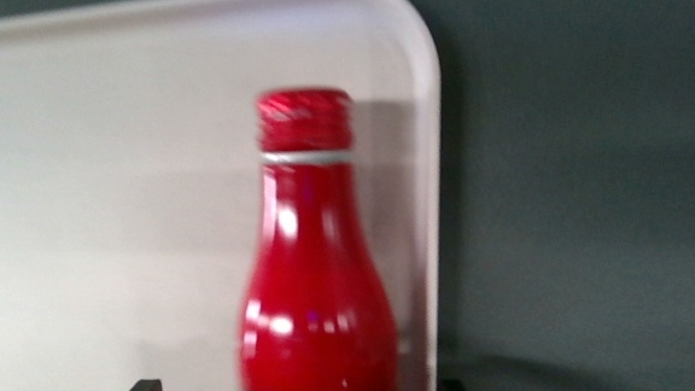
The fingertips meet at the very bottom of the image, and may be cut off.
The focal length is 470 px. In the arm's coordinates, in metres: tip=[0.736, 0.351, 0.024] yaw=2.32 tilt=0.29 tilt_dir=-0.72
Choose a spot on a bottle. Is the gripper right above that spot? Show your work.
Bottle: at (319, 337)
Going straight down, the gripper lands at: (294, 388)
Gap right in the picture ≈ 0.012 m
Gap up in the picture ≈ 0.023 m
Picture right, in the arm's axes = (cos(yaw), sin(yaw)) = (cos(2.32), sin(2.32)) = (-0.681, 0.732)
Picture up, in the arm's axes = (-sin(yaw), cos(yaw)) = (-0.732, -0.681)
Move = gap right * picture right + gap up * picture up = 0.012 * (-0.681, 0.732) + 0.023 * (-0.732, -0.681) = (-0.025, -0.007) m
Target = tip + move = (0.736, 0.351) + (-0.025, -0.007) = (0.711, 0.344) m
Length of the move = sqrt((-0.025)^2 + (-0.007)^2) = 0.026 m
Lined up (within 0.02 m)? 0.026 >= 0.02, so no
